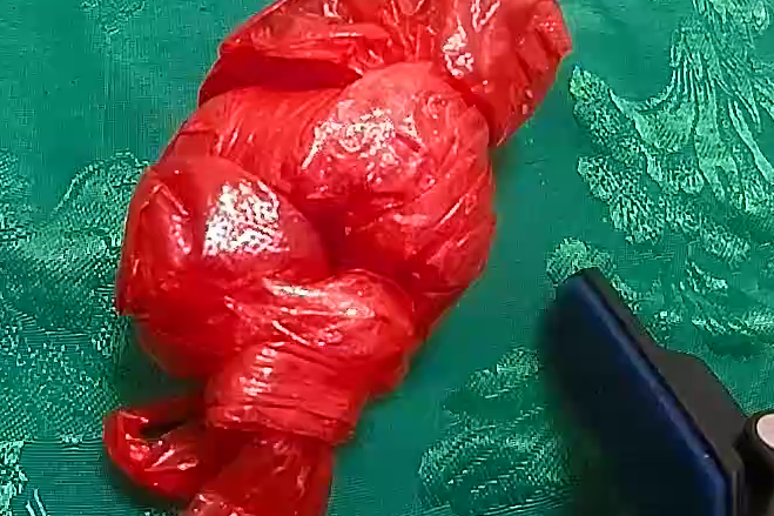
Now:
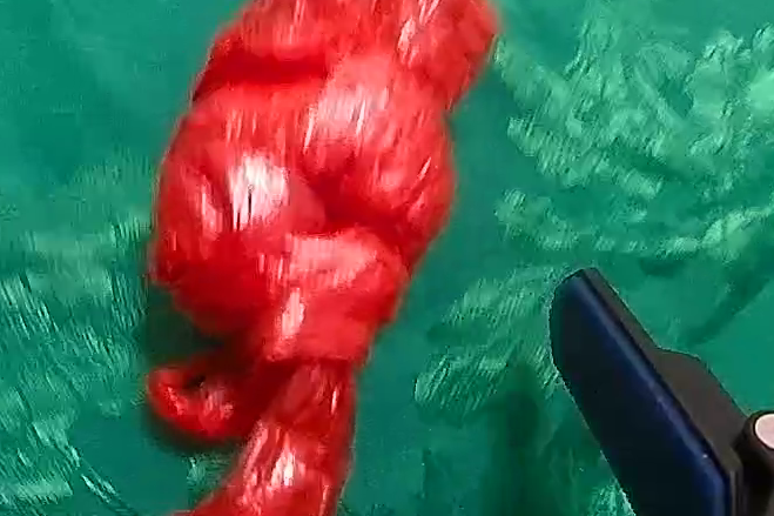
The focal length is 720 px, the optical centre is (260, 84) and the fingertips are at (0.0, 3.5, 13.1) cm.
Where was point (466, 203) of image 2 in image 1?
[510, 252]
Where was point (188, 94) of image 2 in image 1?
[196, 97]
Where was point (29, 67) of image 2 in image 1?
[47, 56]
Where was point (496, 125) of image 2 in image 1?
[562, 162]
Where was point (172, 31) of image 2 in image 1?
[204, 28]
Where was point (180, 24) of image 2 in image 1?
[214, 21]
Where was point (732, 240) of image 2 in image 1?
out of view
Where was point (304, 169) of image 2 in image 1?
[300, 196]
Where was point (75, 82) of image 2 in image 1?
[91, 76]
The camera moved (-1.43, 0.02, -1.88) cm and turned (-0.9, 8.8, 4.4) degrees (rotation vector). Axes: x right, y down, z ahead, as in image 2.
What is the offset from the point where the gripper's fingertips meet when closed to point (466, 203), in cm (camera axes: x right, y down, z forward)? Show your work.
Same point in image 1: (510, 252)
Lens distortion: too large to triangulate
Depth by eye ≈ 14.2 cm
Right of the camera = (x - centre x) * depth / focal length = (466 - 260) * 14.2 / 720 = 4.1 cm
Down from the camera = (y - centre y) * depth / focal length = (203 - 84) * 14.2 / 720 = 2.3 cm
From the fingertips = (right, down, depth) - fingertips = (4.1, 2.3, 14.2) - (0.0, 3.5, 13.1) = (4.1, -1.2, 1.1) cm
Would the fingertips close on that exact spot? maybe
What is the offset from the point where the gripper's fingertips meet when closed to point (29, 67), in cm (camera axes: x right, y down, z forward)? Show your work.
Same point in image 1: (47, 56)
Lens distortion: small
Corrected for the turn = (47, 56) rotated by (0.9, -8.8, -4.4) degrees = (-82, 64)
Disparity in x = -82 - 29 = -111 px
Pixels from centre = -82 - 260 = -342 px
Depth = (focal length * move right - pixels from centre * move ahead) / disparity = (720 * (-1.43) - (-342) * (-1.88)) / (-111) = (-1029.6 - 642.96) / (-111) = -1672.56 / (-111) = 15.1 cm
Right of the camera ≈ -5.0 cm
Down from the camera ≈ -0.4 cm
From the fingertips = (right, down, depth) - fingertips = (-5.0, -0.4, 15.1) - (0.0, 3.5, 13.1) = (-5.0, -3.9, 2.0) cm
Would the fingertips close on that exact spot? no
